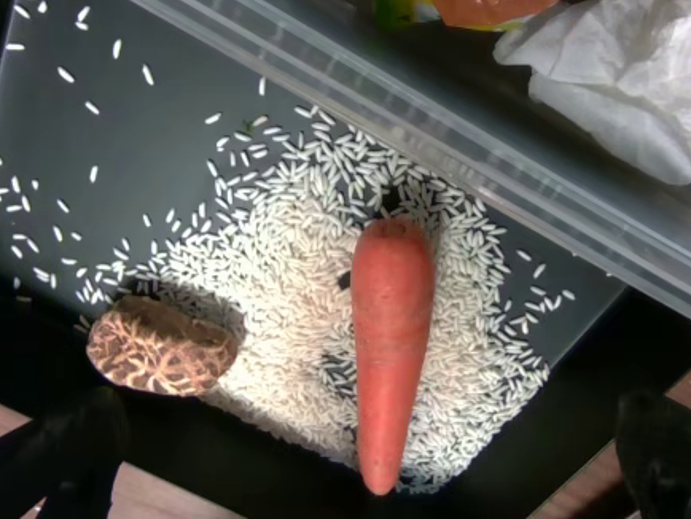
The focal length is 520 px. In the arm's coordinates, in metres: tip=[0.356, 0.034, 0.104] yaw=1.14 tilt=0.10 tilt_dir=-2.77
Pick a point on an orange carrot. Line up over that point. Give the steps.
Orange carrot: at (392, 263)
Spot straight below the gripper: (389, 234)
Gap right in the picture: about 0.002 m
Gap up in the picture: about -0.008 m
Picture right, in the arm's axes = (cos(yaw), sin(yaw)) = (cos(1.14), sin(1.14)) = (0.418, 0.909)
Picture up, in the arm's axes = (-sin(yaw), cos(yaw)) = (-0.909, 0.418)
Move = gap right * picture right + gap up * picture up = 0.002 * (0.418, 0.909) + (-0.008) * (-0.909, 0.418) = (0.008, -0.002) m
Goal = tip + move = (0.356, 0.034) + (0.008, -0.002) = (0.364, 0.032) m
Distance to move = sqrt(0.008^2 + (-0.002)^2) = 0.008 m
Lined up to begin with (within 0.02 m)? 0.008 < 0.02, so yes
